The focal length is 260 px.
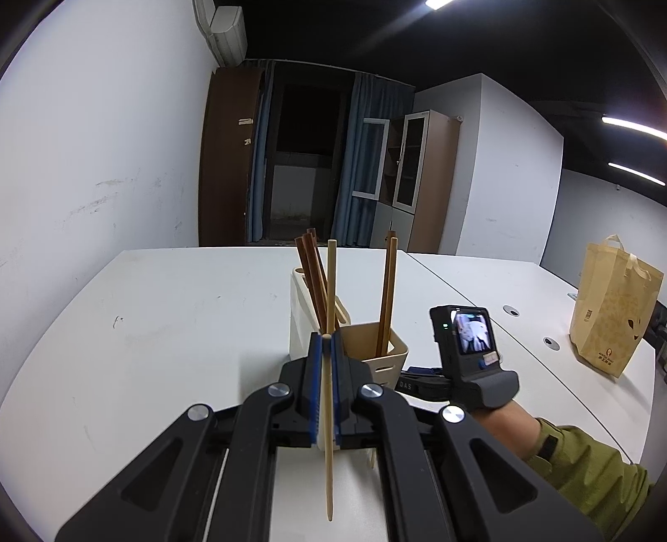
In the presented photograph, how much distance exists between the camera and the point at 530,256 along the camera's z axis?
2550 millimetres

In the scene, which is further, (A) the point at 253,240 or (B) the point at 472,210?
(A) the point at 253,240

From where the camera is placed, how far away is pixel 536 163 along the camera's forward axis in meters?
2.06

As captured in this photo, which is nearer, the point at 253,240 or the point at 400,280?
the point at 400,280

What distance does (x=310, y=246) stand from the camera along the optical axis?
210mm

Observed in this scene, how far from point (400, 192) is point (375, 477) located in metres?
2.67

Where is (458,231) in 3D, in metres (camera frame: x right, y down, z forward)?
(1.221, -0.392, 2.294)

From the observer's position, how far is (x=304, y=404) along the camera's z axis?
2.80 inches

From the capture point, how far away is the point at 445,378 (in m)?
0.23

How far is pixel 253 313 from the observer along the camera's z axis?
53.4 cm

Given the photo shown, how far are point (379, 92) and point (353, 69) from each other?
0.48 m

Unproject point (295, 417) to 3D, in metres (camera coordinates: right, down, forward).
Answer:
(-0.011, 0.043, 0.067)

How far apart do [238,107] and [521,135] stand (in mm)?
2804

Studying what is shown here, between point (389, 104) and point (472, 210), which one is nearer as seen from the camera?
point (472, 210)

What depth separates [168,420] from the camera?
0.835ft

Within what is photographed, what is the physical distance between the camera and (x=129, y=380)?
11.45 inches

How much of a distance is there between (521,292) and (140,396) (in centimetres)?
121.6
